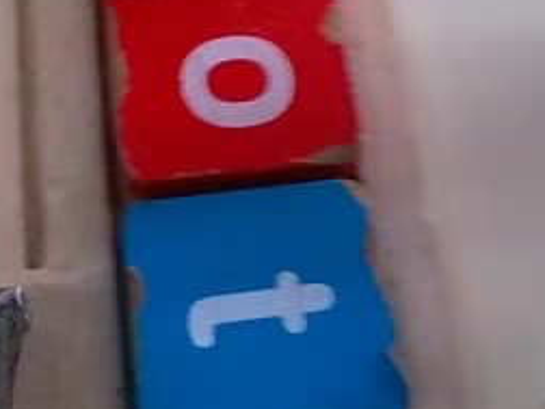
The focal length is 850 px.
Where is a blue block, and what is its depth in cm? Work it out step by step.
Position in the image: (262, 340)
Endpoints: (132, 335), (386, 307)
Span in pixels = sqrt((386 - 132)^2 + (335 - 307)^2) = 256 px
Real span ≈ 2.9 cm
Depth = focal length * real span / span in pixels = 850 * 2.9 / 256 = 9.6 cm
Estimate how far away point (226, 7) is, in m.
0.109
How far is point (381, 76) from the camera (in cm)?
11.8
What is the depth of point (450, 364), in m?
0.105
